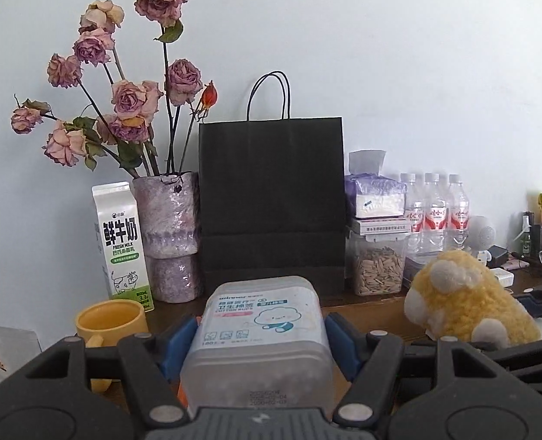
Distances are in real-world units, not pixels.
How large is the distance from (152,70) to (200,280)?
0.452 metres

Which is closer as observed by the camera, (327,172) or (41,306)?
(327,172)

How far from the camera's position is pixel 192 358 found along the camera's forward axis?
0.111 m

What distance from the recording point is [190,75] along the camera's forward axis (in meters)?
0.445

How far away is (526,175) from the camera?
0.663 m

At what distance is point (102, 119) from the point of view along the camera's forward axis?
0.495 m

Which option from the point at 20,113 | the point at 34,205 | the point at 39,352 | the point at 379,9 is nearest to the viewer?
the point at 20,113

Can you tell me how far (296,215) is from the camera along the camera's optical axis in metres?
0.554

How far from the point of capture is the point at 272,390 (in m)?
0.107

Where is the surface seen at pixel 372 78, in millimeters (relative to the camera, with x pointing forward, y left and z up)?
(624, -218, 307)

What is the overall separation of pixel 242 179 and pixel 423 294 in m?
0.422

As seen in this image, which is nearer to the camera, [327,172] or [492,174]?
[327,172]

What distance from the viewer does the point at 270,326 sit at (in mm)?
125

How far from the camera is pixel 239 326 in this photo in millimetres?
127

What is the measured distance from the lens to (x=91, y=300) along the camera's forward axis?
68.3cm

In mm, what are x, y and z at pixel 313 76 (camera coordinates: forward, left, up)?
(622, -90, 299)

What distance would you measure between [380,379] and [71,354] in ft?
0.285

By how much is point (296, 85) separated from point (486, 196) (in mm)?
526

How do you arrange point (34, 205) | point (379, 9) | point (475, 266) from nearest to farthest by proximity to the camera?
point (475, 266) → point (379, 9) → point (34, 205)

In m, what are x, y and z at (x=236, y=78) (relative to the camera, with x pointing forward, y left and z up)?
(0.618, 0.069, 0.293)

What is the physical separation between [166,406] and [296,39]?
2.289 ft

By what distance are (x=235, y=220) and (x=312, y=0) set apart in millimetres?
514

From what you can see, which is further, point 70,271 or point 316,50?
point 70,271
